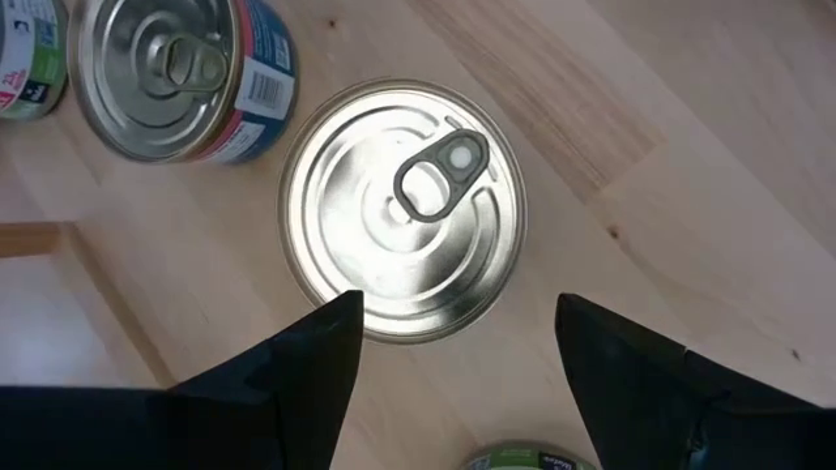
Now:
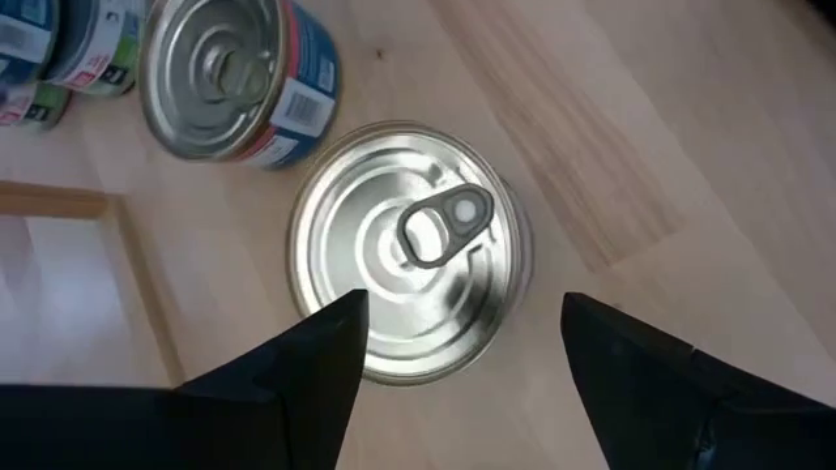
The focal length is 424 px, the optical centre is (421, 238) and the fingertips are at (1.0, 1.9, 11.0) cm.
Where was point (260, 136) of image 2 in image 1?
[226, 125]
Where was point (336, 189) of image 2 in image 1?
[322, 161]
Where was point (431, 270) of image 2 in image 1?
[436, 223]
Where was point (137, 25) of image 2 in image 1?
[52, 32]
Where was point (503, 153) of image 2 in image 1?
[480, 100]
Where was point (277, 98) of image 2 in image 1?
[239, 80]
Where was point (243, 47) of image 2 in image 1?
[189, 32]
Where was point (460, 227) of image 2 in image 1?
[458, 174]
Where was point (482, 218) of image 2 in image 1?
[479, 161]
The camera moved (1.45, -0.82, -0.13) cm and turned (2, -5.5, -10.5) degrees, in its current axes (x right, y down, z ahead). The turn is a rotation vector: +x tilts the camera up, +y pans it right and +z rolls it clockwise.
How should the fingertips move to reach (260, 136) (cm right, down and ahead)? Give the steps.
Same point in image 1: (226, 125)
Lens distortion: small
Without the rotation = (226, 125) rotated by (-2, 5.5, 10.5) degrees = (296, 116)
Disparity in x = 296 - 260 = 36 px
Pixels from centre = 296 - 421 = -125 px
Depth = (focal length · move right - pixels from centre · move ahead) / disparity = (424 · 1.45 - (-125) · (-0.13)) / 36 = (614.8 - 16.25) / 36 = 598.55 / 36 = 16.6 cm
Right of the camera = (x - centre x) · depth / focal length = (260 - 421) · 16.6 / 424 = -6.3 cm
Down from the camera = (y - centre y) · depth / focal length = (136 - 238) · 16.6 / 424 = -4.0 cm
Offset = (right, down, depth) - fingertips = (-6.3, -4.0, 16.6) - (1.0, 1.9, 11.0) = (-7.3, -5.9, 5.6) cm
Between the fingers? no
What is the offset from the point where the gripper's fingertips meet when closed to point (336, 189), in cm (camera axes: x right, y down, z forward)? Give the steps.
Same point in image 1: (322, 161)
Lens distortion: small
Without the rotation = (322, 161) rotated by (-2, 5.5, 10.5) degrees = (378, 165)
Disparity in x = 378 - 336 = 42 px
Pixels from centre = 378 - 421 = -43 px
Depth = (focal length · move right - pixels from centre · move ahead) / disparity = (424 · 1.45 - (-43) · (-0.13)) / 42 = (614.8 - 5.59) / 42 = 609.21 / 42 = 14.5 cm
Right of the camera = (x - centre x) · depth / focal length = (336 - 421) · 14.5 / 424 = -2.9 cm
Down from the camera = (y - centre y) · depth / focal length = (189 - 238) · 14.5 / 424 = -1.7 cm
Offset = (right, down, depth) - fingertips = (-2.9, -1.7, 14.5) - (1.0, 1.9, 11.0) = (-3.9, -3.6, 3.5) cm
Between the fingers? no
